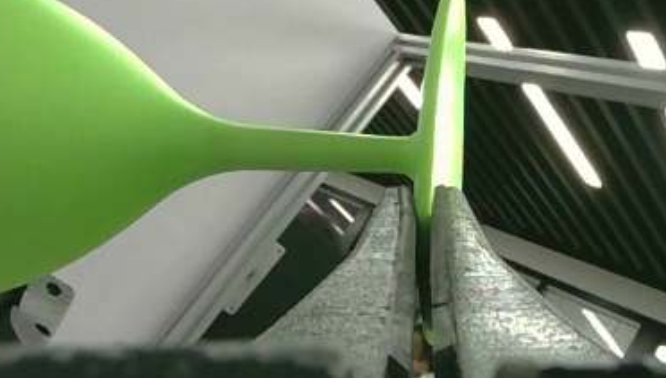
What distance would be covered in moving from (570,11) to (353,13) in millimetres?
1778

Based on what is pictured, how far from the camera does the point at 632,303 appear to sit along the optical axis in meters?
3.911

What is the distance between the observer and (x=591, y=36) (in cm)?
253.7

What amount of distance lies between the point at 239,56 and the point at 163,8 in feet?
0.333

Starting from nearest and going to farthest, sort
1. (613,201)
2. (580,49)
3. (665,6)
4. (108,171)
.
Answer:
(108,171)
(665,6)
(580,49)
(613,201)

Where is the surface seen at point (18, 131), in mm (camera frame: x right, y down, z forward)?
(-58, -11, 153)

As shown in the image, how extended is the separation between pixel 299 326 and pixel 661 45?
251.8 centimetres

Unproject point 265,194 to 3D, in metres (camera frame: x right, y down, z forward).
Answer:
(-0.078, 0.005, 0.964)

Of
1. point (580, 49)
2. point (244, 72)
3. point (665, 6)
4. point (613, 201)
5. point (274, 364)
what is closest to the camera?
point (274, 364)

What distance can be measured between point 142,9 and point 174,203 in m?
0.218

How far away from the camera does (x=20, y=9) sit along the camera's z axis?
158mm

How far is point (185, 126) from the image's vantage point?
16.3 centimetres

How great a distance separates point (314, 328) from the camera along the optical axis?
84mm

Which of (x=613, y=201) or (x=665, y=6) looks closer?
(x=665, y=6)

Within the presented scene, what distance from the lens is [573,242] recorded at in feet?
13.727

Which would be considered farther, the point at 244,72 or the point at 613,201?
the point at 613,201

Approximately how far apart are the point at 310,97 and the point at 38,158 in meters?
0.810

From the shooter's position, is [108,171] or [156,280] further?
[156,280]

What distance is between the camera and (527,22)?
2.729 metres

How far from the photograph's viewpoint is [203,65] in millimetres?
873

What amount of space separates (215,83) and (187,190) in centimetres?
12.5

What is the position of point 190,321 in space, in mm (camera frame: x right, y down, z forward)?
(-159, 150, 942)

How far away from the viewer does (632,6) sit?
7.444 ft
